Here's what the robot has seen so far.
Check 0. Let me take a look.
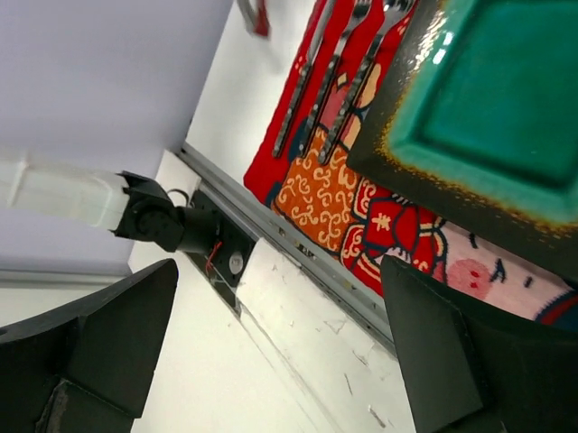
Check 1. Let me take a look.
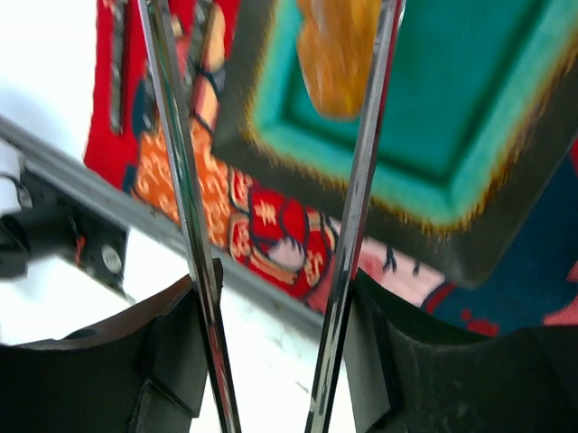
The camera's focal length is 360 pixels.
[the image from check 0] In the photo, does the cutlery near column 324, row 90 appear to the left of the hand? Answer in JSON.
{"estimate": false}

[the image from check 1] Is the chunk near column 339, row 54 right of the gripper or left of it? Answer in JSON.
{"estimate": "right"}

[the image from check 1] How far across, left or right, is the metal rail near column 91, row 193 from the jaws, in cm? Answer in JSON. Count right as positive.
{"right_cm": -21.8}

